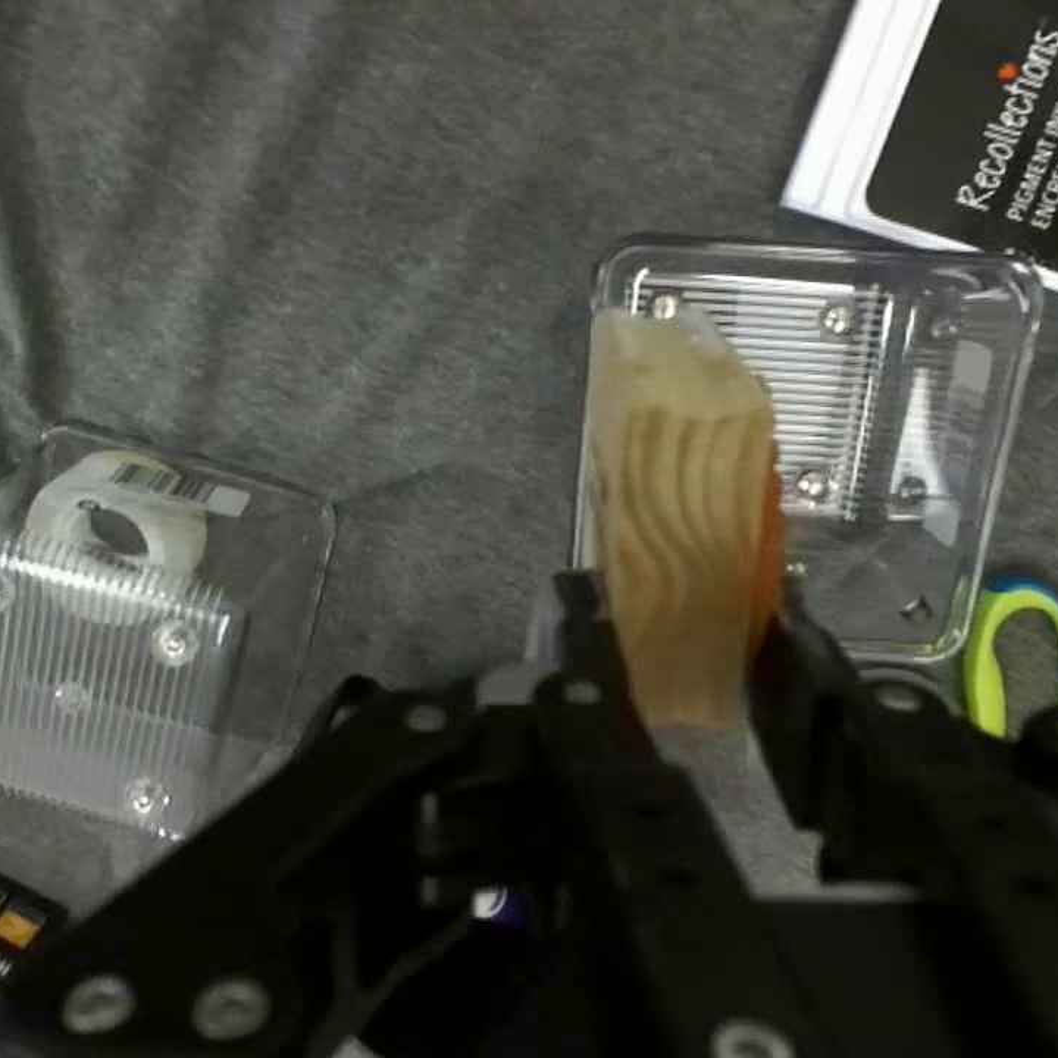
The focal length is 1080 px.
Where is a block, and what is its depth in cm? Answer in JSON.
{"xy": [689, 513], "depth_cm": 15.3}
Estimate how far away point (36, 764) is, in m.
0.308
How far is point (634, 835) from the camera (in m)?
0.093
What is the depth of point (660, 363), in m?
0.162
